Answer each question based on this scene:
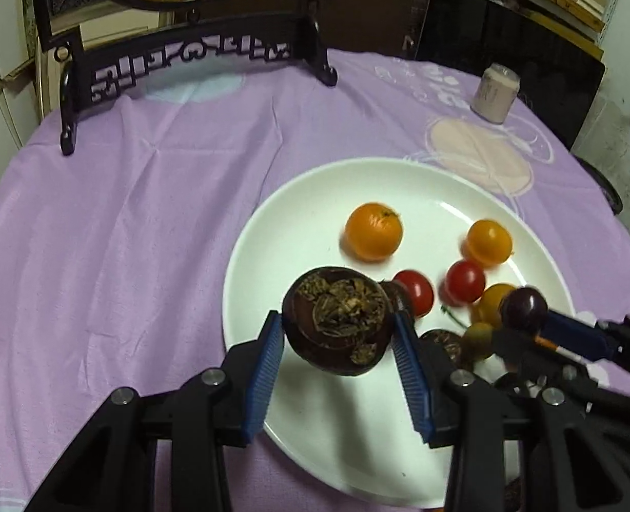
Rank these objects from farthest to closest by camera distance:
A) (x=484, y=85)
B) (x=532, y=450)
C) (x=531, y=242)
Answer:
1. (x=484, y=85)
2. (x=531, y=242)
3. (x=532, y=450)

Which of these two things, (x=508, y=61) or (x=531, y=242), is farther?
(x=508, y=61)

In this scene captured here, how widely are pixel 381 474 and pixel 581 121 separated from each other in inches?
69.18

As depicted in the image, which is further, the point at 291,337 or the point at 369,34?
the point at 369,34

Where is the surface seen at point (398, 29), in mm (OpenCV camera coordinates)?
(286, -807, 884)

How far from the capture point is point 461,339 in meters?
0.178

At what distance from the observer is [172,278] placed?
0.206 meters

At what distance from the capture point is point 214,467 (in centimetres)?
5.1

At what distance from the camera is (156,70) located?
0.334m

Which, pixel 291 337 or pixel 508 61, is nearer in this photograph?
pixel 291 337

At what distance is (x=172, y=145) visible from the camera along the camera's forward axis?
0.295 metres

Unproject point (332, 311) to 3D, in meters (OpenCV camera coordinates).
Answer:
(0.006, 0.019, 0.109)

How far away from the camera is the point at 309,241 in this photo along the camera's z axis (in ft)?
0.742

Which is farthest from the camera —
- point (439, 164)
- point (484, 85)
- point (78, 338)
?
point (484, 85)

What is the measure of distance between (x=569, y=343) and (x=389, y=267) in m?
0.138

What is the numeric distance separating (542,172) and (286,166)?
35.6 centimetres

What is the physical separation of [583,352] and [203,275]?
235 millimetres

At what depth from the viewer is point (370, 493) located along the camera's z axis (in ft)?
0.382

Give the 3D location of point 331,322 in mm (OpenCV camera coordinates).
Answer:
(5, 23, 108)

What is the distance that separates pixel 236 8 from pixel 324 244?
102.5 cm

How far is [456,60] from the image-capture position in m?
0.913

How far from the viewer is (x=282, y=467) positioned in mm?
148

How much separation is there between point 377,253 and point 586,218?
336mm
